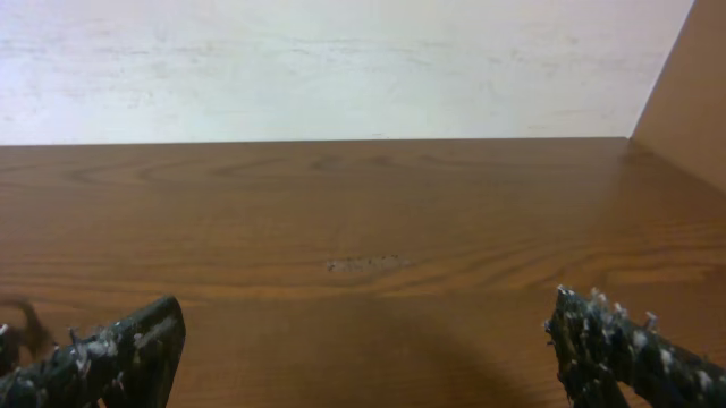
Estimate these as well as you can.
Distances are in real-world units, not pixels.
### Please estimate how far point (500, 48) lies from point (136, 363). Reply in plain English.
It comes to 0.607 metres.

### Distance of point (500, 48) from the lens? Reply in plain English.
The depth is 0.555 metres.

### please estimate depth for point (136, 363)
Reply in plain English.
Somewhere near 0.076 metres.

### camera to point (452, 95) distance pls
Reply in plain English.
Close to 0.585 metres.

### Point (699, 153) or point (74, 277), which one's closer? Reply in plain English.
Point (74, 277) is nearer the lens.

### What's the straight distance from point (453, 158) over to point (452, 95)? Reply in plain English.
About 0.103 metres, straight-line.

